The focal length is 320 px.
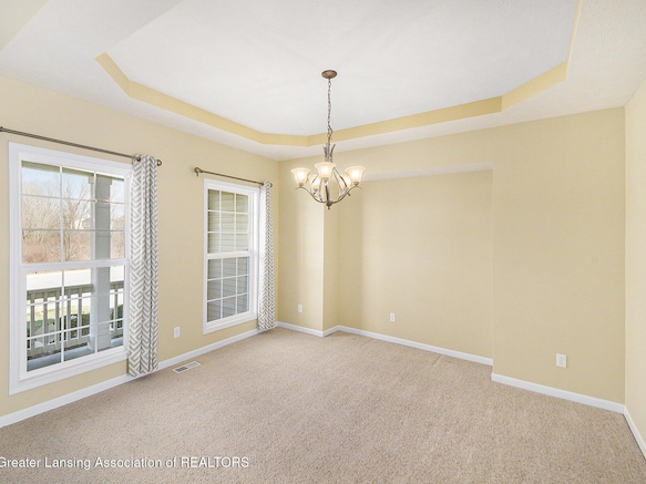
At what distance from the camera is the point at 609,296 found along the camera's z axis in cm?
296

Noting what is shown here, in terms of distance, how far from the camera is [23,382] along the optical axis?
2.58m

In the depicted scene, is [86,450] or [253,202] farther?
[253,202]

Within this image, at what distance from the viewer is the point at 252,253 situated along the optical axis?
16.2 ft

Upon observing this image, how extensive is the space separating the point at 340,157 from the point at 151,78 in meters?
2.57

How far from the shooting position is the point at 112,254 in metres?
3.27

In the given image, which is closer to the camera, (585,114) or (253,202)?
(585,114)

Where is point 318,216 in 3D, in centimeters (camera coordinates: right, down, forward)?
(-7, -39, 489)

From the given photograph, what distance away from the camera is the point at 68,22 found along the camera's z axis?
6.10 feet

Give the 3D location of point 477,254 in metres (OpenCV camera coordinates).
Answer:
(1.92, 0.15, 4.08)

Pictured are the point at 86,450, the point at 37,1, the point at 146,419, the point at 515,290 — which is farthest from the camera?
the point at 515,290

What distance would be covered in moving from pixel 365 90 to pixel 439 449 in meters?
3.04

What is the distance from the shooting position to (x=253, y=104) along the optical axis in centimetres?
340

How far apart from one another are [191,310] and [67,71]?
2.67 m

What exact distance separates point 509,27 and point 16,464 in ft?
14.1

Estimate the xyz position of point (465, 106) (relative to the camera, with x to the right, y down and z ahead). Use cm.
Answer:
(146, -138, 334)

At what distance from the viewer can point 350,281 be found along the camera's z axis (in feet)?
16.9

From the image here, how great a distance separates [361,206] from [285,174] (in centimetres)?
134

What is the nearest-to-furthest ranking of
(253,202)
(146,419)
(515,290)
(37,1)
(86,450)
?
(37,1)
(86,450)
(146,419)
(515,290)
(253,202)

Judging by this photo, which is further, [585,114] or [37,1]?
[585,114]

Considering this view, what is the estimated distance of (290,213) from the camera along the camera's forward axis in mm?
5169

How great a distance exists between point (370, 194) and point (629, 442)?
3648 mm

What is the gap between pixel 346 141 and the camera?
4.15 metres
